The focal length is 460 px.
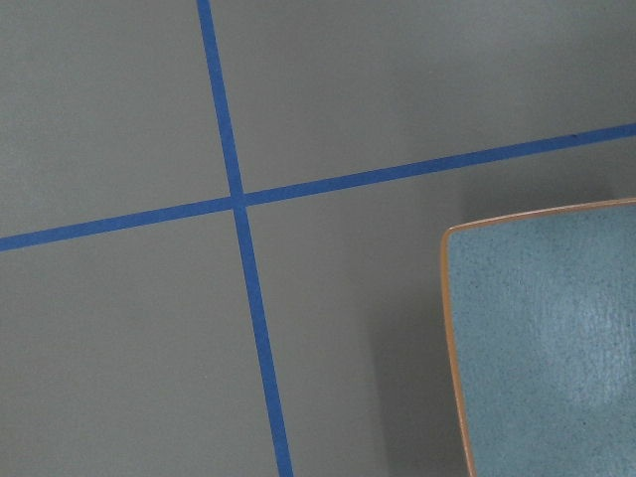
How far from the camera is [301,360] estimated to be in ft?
1.127

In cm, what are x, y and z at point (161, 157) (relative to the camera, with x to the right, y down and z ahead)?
(-12.2, -6.5, 35.9)

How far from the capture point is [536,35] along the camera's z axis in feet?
1.235

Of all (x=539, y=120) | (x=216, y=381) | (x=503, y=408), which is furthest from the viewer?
(x=539, y=120)

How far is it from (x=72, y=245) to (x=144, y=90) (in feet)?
0.436

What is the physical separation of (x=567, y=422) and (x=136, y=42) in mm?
414

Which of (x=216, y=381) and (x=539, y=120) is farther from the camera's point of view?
(x=539, y=120)

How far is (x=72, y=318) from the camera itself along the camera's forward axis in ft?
1.128

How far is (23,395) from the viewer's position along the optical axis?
33.7 centimetres

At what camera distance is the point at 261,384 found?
1.119 feet

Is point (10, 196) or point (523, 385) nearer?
point (523, 385)

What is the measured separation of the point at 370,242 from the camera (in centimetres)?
35.4

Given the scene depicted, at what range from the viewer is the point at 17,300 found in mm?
344

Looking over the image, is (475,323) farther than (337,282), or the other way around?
(337,282)

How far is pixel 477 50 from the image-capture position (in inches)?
14.72

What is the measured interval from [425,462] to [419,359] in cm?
7.4

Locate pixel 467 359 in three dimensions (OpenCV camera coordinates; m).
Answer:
(0.094, 0.075, 0.290)

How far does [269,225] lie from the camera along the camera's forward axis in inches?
13.96

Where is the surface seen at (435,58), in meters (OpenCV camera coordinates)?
(0.095, -0.147, 0.372)

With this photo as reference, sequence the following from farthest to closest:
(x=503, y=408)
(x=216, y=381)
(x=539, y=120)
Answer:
(x=539, y=120) > (x=216, y=381) > (x=503, y=408)

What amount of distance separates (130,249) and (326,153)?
167mm

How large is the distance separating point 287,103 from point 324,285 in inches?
5.77

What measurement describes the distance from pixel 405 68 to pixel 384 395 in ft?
0.840
